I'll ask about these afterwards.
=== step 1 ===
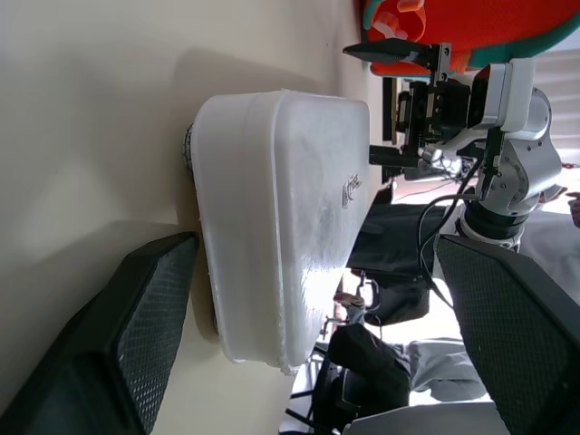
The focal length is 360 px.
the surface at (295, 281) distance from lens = 10 centimeters
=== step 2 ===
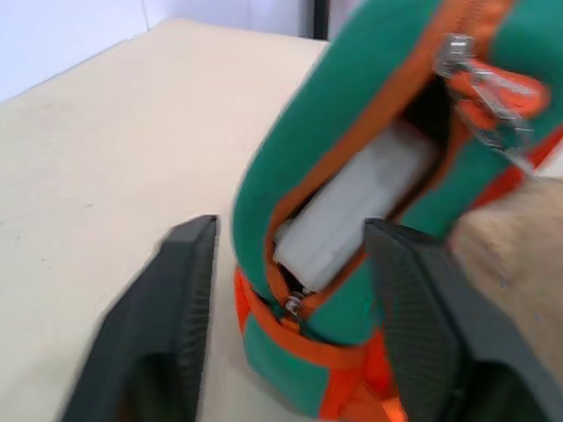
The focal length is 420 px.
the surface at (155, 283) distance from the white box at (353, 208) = 7 centimeters
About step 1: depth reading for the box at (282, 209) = 9 centimeters
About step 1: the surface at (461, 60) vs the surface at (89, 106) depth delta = 36 centimeters
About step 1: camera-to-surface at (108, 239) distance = 8 centimeters
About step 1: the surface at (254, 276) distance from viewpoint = 10 centimeters
